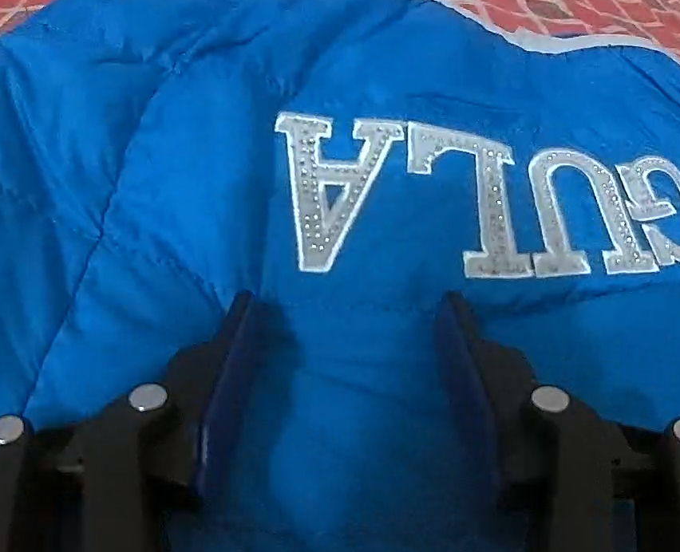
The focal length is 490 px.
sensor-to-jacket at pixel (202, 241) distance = 0.120 m
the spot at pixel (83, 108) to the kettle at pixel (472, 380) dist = no kettle in this image
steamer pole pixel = no steamer pole in this image
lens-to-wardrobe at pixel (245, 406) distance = not in this picture
